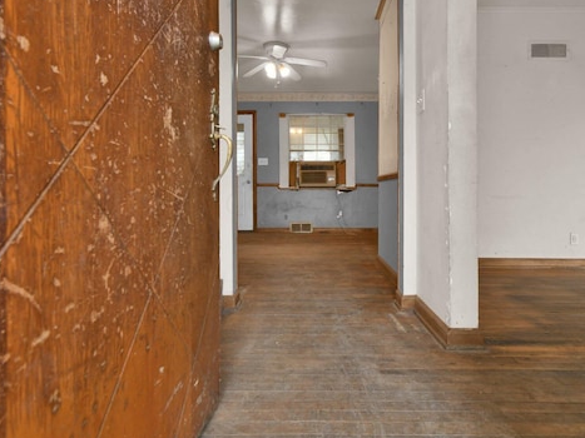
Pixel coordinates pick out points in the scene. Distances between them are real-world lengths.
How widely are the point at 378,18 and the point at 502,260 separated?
9.36 ft

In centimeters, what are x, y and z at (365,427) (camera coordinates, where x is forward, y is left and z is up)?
(124, -25, -71)

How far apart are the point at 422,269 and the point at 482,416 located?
1.06 m

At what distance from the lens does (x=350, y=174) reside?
687 cm

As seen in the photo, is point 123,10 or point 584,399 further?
point 584,399

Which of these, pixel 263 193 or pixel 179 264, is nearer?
pixel 179 264

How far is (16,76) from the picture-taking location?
1.58 feet

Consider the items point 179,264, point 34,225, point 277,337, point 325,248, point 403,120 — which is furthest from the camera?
point 325,248

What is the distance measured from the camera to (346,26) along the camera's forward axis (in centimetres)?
399

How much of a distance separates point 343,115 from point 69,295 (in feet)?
22.4

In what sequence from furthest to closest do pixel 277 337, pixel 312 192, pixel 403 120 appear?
pixel 312 192 > pixel 403 120 > pixel 277 337

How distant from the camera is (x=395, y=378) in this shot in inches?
60.9

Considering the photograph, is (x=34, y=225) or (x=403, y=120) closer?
(x=34, y=225)

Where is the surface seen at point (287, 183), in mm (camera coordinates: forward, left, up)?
(6920, 90, 718)

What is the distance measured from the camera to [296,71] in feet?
16.7

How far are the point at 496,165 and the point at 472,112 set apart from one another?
2.22 m

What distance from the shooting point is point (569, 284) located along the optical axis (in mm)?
2992

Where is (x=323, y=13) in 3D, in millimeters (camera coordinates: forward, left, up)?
(3662, -339, 2219)

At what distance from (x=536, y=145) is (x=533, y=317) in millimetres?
2204

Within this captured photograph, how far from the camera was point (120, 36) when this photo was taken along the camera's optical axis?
27.3 inches

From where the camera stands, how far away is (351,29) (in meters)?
4.05

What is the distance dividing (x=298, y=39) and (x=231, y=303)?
11.5 ft

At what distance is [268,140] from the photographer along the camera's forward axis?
6888 millimetres
